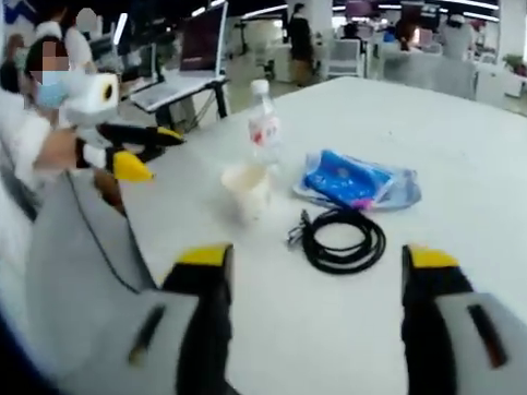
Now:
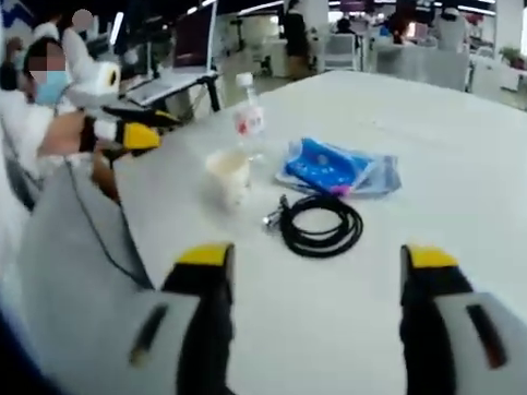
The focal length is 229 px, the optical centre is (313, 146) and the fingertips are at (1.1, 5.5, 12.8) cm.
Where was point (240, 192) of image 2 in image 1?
[259, 207]
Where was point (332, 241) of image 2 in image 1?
[355, 257]
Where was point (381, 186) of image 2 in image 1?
[402, 200]
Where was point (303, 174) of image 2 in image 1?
[323, 187]
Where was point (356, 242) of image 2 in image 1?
[379, 258]
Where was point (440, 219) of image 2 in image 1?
[458, 232]
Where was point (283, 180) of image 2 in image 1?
[301, 193]
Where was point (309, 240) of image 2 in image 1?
[332, 256]
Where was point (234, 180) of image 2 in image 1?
[252, 196]
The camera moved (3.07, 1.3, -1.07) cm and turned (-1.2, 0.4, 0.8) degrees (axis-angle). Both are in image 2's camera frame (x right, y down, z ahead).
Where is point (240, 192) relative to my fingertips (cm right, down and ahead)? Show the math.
Same point in image 1: (259, 207)
Lens distortion: too large to triangulate
Depth by eye ≈ 32.1 cm
Right of the camera ≈ -10.8 cm
Down from the camera ≈ 6.8 cm
From the fingertips = (right, down, depth) − fingertips = (-10.8, 6.8, 32.1) − (1.1, 5.5, 12.8) = (-11.9, 1.3, 19.3) cm
Between the fingers? no
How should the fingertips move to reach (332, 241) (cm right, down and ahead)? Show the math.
Same point in image 1: (355, 257)
Lens distortion: too large to triangulate
Depth by eye ≈ 27.3 cm
Right of the camera ≈ 2.3 cm
Down from the camera ≈ 12.1 cm
From the fingertips = (right, down, depth) − fingertips = (2.3, 12.1, 27.3) − (1.1, 5.5, 12.8) = (1.2, 6.6, 14.5) cm
Between the fingers? no
